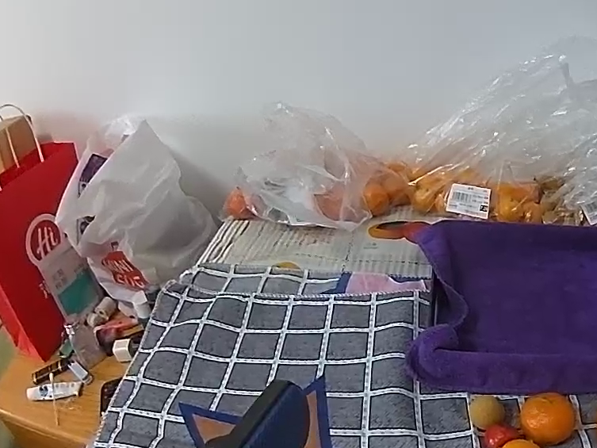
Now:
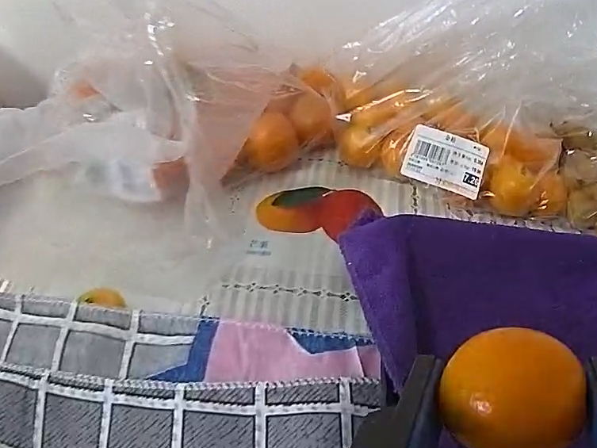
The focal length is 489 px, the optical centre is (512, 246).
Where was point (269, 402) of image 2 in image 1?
[378, 299]
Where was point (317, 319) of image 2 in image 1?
[403, 271]
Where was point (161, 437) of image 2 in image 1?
[320, 315]
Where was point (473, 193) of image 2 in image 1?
[485, 215]
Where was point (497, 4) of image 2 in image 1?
[484, 112]
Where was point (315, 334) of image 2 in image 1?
[402, 276]
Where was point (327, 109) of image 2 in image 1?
[403, 181]
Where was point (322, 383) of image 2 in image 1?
[405, 291]
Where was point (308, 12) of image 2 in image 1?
[385, 130]
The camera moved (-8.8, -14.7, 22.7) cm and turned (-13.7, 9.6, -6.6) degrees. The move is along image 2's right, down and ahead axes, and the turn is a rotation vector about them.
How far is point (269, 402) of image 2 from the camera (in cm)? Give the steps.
Match in image 1: (378, 299)
Lens distortion: too large to triangulate
Estimated depth ≈ 20.0 cm
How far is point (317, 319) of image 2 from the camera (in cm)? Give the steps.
Match in image 1: (403, 271)
Lens distortion: too large to triangulate
Estimated depth ≈ 24.1 cm
